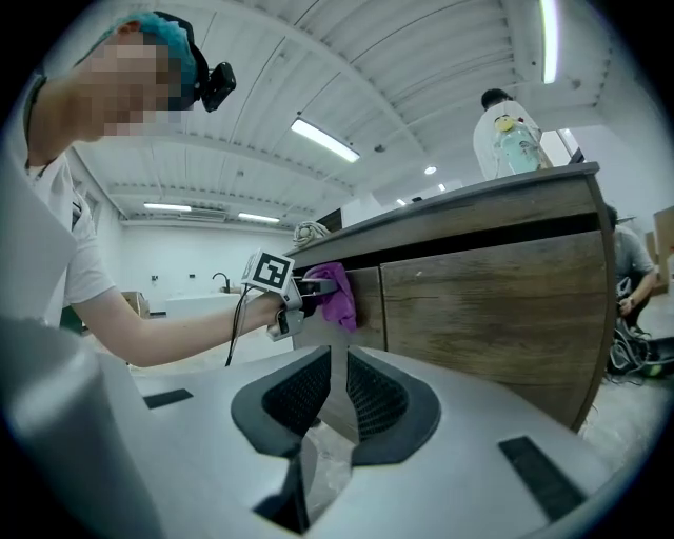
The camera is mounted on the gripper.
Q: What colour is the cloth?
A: The cloth is purple.
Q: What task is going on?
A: Someone seems to be wiping the front of a wooden cabinet with a cloth held in a gripper.
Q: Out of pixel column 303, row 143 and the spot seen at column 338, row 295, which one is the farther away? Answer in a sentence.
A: It would be pixel column 303, row 143.
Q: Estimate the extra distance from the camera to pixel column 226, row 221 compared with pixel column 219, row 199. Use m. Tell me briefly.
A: About 1.07 metres.
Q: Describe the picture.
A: A fisheye view past a gripper's black jaws shows a person using a handheld gripper to hold a cloth against a wooden cabinet in a white room, with other people in the background.
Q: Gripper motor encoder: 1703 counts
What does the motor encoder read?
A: 1703 counts.
